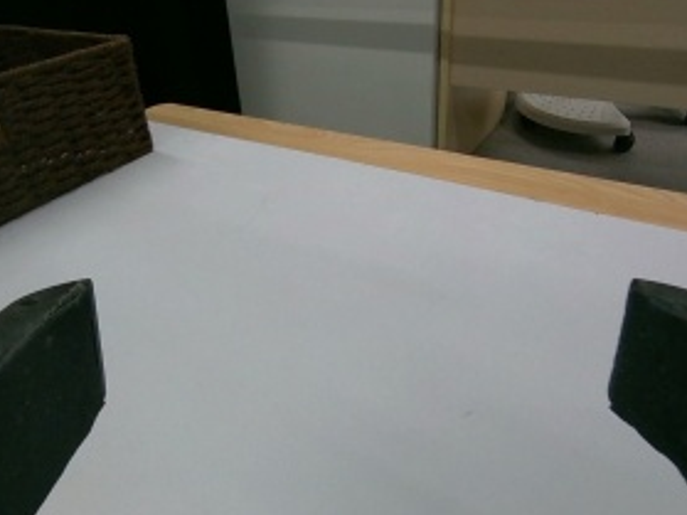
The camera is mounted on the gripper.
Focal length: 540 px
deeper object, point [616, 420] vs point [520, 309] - Point [520, 309]
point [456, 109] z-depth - 65 inches
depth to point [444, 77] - 60 inches
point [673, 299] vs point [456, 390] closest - Point [673, 299]
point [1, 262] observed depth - 16 inches
